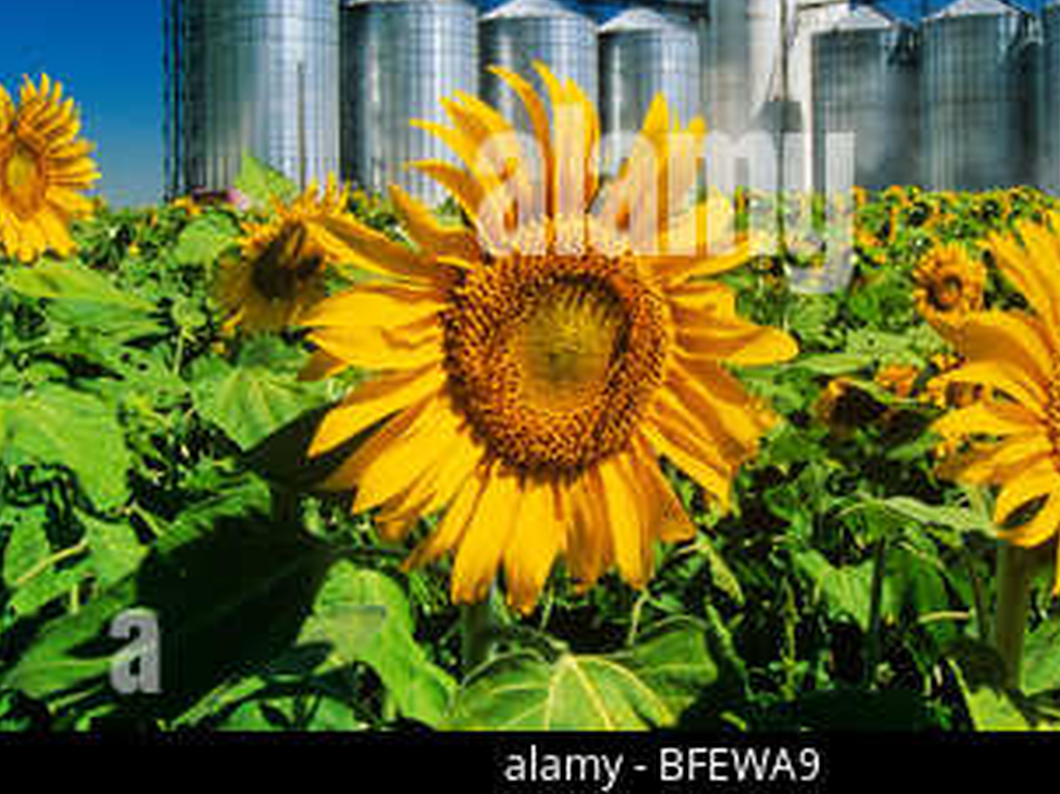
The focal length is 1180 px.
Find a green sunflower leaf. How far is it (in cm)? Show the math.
Position in the image: (592, 687)
Edges: (449, 711), (715, 666)
Apparent span = sqrt((715 - 449)**2 + (711 - 666)**2) = 270 px
Physical span ~ 16.1 cm
Distance from the camera = focal length * physical span / apparent span = 1180 * 16.1 / 270 = 70.4 cm
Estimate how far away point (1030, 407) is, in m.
0.766
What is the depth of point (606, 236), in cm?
79.1
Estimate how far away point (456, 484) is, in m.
0.763
